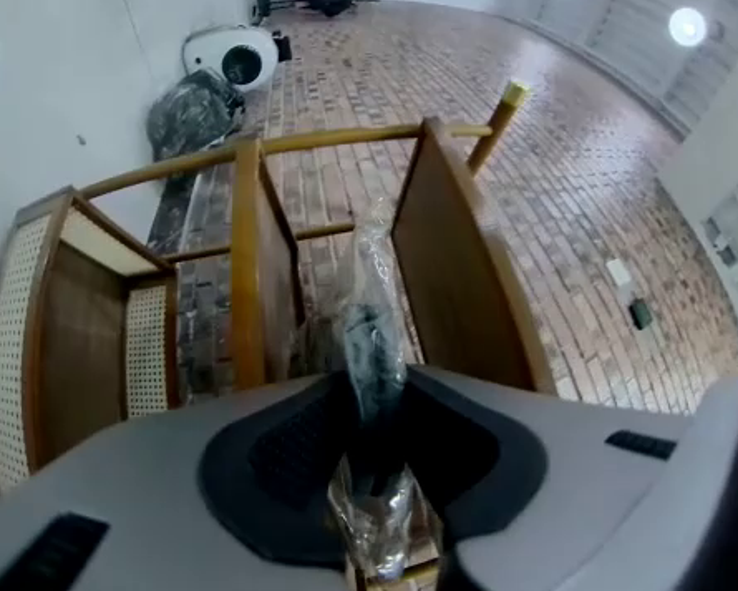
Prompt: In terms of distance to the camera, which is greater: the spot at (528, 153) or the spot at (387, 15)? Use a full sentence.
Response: Between the spot at (528, 153) and the spot at (387, 15), the more distant from the lens is the spot at (387, 15).

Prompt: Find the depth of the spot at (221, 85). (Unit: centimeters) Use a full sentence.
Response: Measured from the camera, the spot at (221, 85) is 60.7 centimeters away.

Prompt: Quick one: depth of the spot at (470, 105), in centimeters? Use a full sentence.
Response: The spot at (470, 105) lies at roughly 96.0 centimeters from the camera.

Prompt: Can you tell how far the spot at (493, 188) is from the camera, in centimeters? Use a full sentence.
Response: The estimated depth of the spot at (493, 188) from the camera is 74.0 centimeters.

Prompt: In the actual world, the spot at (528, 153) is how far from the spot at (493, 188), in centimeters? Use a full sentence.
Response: Taking depth into account, the spot at (528, 153) and the spot at (493, 188) are 35.6 centimeters apart.

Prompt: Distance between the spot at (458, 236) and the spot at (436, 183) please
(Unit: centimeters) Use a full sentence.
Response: In the real scene, the spot at (458, 236) and the spot at (436, 183) are separated by 7.4 centimeters, point to point.

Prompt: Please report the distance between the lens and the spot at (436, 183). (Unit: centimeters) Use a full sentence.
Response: The distance from the camera to the spot at (436, 183) is 27.3 centimeters.

